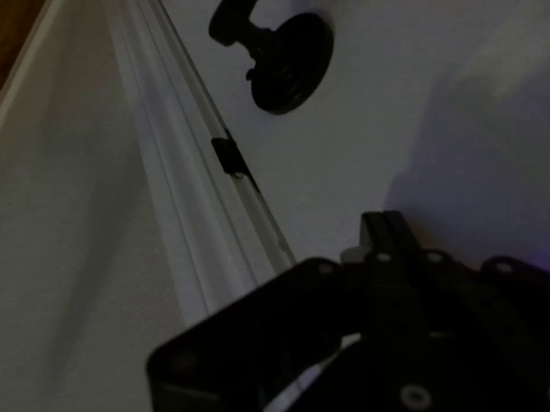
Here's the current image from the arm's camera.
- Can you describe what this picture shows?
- It is a dim, tilted view of a pale door and its frame, with dark hardware on the door and a black gripper in the foreground.
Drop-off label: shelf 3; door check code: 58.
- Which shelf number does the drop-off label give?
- The drop-off label gives shelf 3.
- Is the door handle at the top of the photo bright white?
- No, the door handle is dark, close to black.
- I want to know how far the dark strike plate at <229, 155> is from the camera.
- Approx. 287 mm.
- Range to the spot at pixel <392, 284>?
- Approx. 104 mm.
